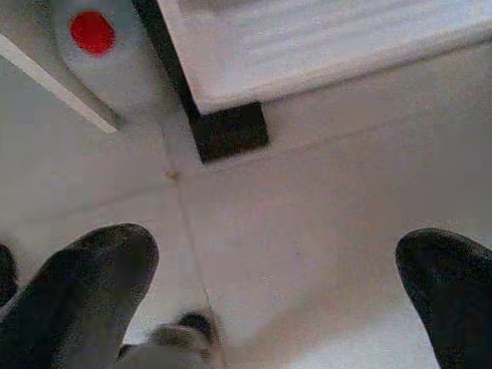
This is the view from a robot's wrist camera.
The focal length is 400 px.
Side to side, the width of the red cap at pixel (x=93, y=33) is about 0.041 metres.
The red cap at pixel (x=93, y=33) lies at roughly 0.422 metres from the camera.
